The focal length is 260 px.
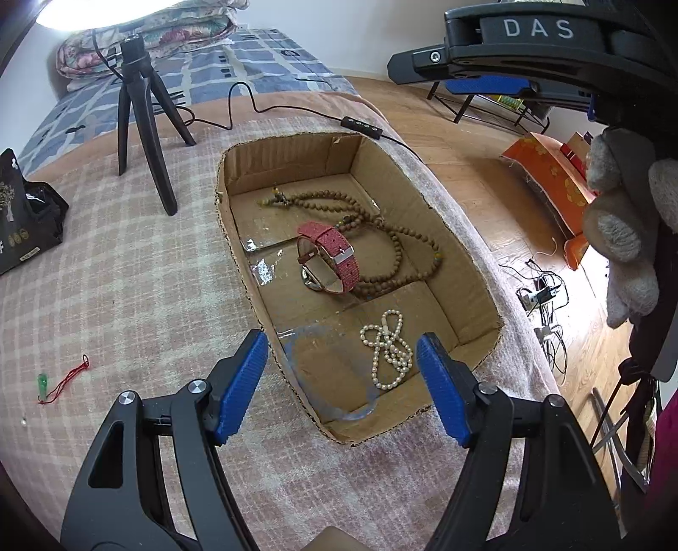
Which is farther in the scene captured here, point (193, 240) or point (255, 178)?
point (255, 178)

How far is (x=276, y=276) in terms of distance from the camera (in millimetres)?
225

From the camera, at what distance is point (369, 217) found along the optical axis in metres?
0.272

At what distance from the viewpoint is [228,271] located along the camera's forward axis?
0.220 meters

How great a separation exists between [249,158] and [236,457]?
26.8 centimetres

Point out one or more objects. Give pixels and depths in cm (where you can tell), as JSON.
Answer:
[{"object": "open cardboard box", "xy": [462, 263], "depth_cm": 21.6}, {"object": "brown bead necklace", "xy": [398, 253]}, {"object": "white pearl necklace", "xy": [388, 354]}, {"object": "black tripod", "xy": [144, 127], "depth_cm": 17.5}, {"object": "red-strap watch", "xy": [329, 257], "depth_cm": 18.5}]

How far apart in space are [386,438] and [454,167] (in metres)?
1.161

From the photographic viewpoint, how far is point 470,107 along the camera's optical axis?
1.703m

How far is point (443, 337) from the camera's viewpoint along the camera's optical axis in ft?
0.750

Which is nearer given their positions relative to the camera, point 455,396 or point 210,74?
point 455,396

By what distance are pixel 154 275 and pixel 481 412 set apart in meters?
0.259

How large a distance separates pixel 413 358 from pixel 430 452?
90 mm

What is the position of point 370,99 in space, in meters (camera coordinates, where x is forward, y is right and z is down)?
(1.236, 0.172, -0.936)

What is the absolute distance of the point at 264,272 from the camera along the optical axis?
0.224 m

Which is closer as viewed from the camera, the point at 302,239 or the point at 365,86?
the point at 302,239

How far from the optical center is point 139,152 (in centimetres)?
26.8

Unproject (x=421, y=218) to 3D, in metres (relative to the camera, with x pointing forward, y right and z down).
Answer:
(0.243, 0.080, -0.048)

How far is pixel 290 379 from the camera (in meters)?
0.133
